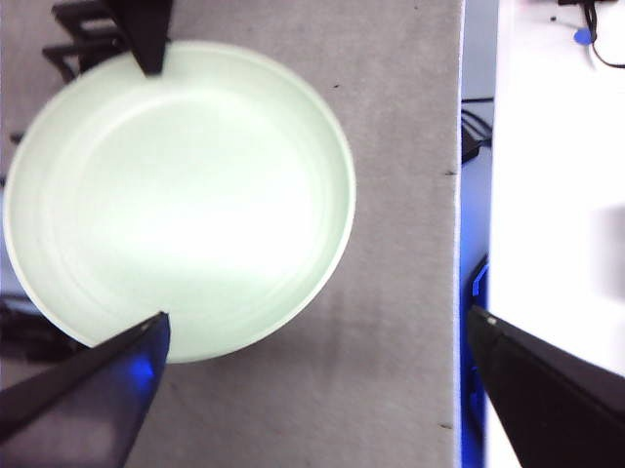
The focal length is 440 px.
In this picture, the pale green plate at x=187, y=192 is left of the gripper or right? That's left.
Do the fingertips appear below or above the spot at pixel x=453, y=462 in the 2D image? In the 2D image, the fingertips are above the spot at pixel x=453, y=462.
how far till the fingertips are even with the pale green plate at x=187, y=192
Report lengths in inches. Still 6.1 inches.
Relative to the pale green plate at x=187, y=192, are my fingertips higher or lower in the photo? The fingertips are lower in the photo.
